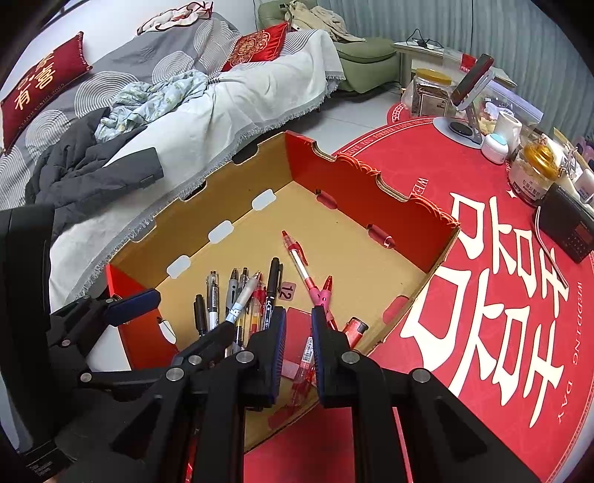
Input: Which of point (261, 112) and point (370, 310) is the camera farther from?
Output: Point (261, 112), by depth.
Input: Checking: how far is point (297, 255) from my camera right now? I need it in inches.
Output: About 10.3 in.
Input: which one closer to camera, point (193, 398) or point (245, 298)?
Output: Point (193, 398) is the nearer one.
